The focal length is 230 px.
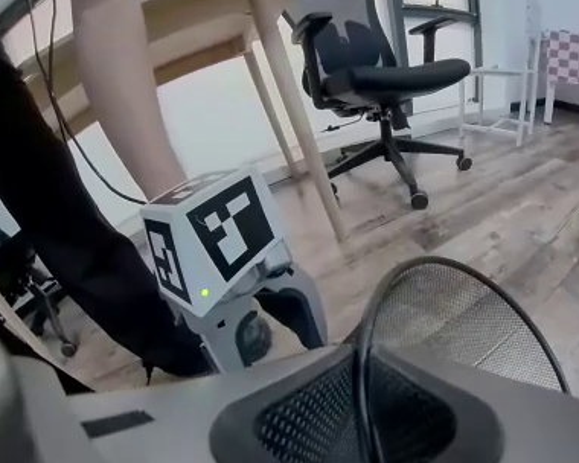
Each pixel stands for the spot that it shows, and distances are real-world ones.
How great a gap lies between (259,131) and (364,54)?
824 mm

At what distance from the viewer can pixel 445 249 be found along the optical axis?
518mm

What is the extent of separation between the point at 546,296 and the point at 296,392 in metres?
0.580

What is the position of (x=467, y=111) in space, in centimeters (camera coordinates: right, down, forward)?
(131.2, -98.5, 132.5)

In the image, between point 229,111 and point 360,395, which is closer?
point 360,395

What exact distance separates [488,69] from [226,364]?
1.586 metres

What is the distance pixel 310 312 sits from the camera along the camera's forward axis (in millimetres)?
227

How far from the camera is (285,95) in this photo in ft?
1.730

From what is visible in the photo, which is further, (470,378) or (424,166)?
(424,166)

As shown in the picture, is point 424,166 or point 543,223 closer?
point 543,223

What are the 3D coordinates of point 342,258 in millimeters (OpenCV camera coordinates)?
(148, 77, 649)

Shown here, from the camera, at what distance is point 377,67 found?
54.4 cm

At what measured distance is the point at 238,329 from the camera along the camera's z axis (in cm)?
18.1

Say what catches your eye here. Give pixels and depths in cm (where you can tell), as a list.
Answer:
- office chair [380, 69]: 53.7 cm
- rim wire [361, 358]

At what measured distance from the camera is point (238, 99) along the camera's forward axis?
1408 millimetres

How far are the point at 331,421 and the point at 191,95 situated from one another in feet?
5.571

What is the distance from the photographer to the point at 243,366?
17.5 cm

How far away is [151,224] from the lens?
0.501 feet
